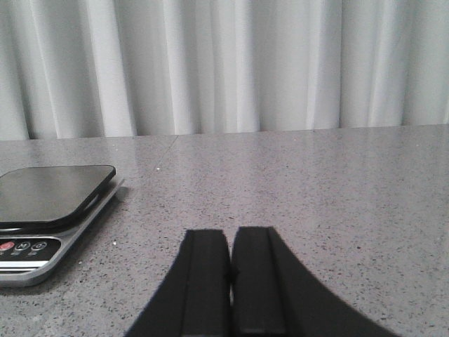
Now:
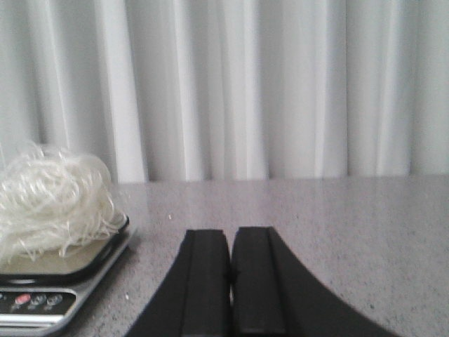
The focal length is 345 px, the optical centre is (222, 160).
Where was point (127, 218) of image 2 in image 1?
[113, 169]
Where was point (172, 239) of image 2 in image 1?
[161, 189]
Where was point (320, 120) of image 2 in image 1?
[312, 69]
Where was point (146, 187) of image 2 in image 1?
[134, 140]
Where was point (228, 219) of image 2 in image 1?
[217, 169]
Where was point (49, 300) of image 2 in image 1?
[33, 246]
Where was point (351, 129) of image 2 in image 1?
[344, 79]
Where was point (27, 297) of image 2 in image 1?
[11, 243]
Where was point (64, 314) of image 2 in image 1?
[49, 259]
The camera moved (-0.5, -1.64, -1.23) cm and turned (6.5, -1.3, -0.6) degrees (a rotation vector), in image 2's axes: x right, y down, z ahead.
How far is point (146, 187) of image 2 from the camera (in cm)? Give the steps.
In image 1: (134, 140)
Lens distortion: small
With the camera's turn undone = (134, 140) rotated by (-6.5, 1.3, 0.6) degrees = (142, 178)
Disparity in y = 178 − 187 = -9 px, too small to triangulate
Depth ≈ 70.1 cm
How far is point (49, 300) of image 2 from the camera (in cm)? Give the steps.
In image 1: (33, 246)
Lens distortion: small
With the camera's turn undone = (33, 246) rotated by (-6.5, 1.3, 0.6) degrees = (36, 286)
Disparity in y = 286 − 300 = -14 px
Pixels from centre = 286 − 160 = 126 px
Depth = (focal length × move down − pixels from centre × move ahead) ÷ disparity = (345 × (-1.64) − 126 × (-1.23)) ÷ (-14) = (-565.8 − (-154.98)) ÷ (-14) = -410.82 ÷ (-14) = 29.3 cm
